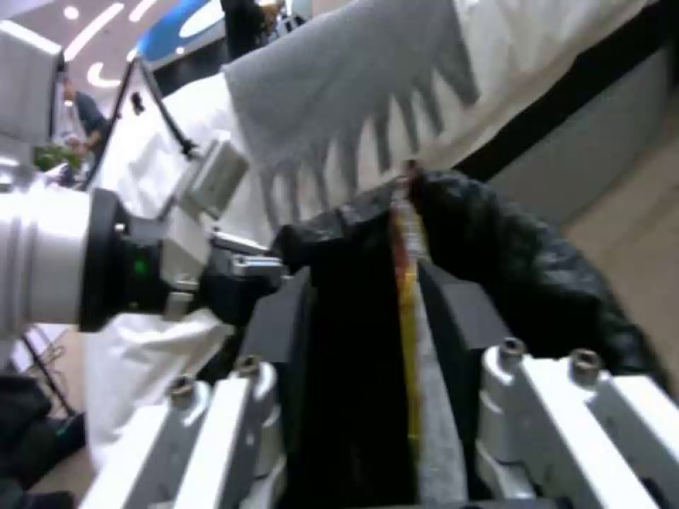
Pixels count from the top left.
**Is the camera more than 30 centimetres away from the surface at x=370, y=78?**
yes

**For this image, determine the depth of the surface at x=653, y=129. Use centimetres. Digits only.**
105.8

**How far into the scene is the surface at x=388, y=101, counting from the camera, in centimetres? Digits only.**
61.9

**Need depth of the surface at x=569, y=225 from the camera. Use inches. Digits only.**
34.9

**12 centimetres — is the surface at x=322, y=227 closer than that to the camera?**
no

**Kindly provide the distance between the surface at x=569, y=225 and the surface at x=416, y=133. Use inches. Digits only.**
20.6

